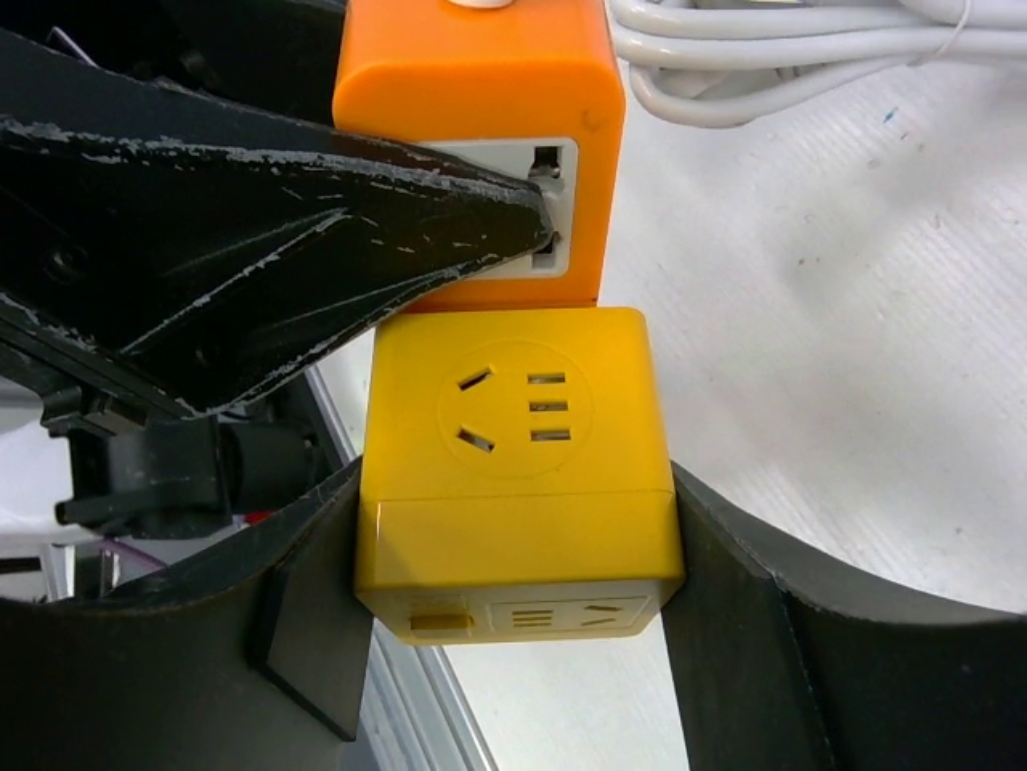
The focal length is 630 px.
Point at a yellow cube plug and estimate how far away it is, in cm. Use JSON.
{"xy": [519, 513], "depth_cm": 11.4}
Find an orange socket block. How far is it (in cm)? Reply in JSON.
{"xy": [511, 89], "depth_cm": 9.7}
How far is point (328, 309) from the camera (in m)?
0.121
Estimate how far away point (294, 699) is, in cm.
8.6
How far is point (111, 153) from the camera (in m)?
0.084
